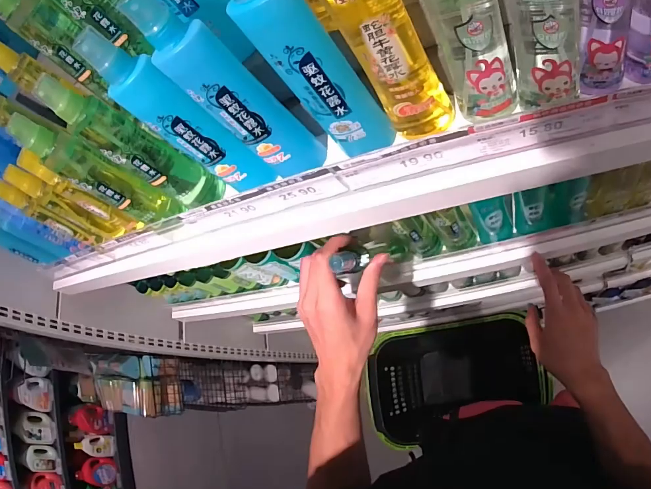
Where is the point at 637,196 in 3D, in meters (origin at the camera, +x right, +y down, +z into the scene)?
(0.377, -0.052, 0.384)

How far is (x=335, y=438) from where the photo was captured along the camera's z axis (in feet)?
1.38

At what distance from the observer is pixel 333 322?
40.8 centimetres

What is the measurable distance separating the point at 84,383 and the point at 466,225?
1105 millimetres

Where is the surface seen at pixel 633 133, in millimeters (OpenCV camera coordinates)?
(225, -80, 227)

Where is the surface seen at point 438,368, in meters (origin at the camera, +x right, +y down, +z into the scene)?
(0.421, 0.488, 1.477)

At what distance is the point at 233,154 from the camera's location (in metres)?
0.31

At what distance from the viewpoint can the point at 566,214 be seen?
0.44 m

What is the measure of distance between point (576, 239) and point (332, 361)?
0.35 meters

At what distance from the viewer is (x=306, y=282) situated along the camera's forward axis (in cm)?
42.7

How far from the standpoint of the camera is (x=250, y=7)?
190 mm

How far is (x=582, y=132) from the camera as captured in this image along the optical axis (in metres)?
0.24

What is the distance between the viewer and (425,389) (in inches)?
56.77

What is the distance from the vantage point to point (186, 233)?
15.67 inches

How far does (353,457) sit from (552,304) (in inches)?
12.24

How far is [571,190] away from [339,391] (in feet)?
1.11
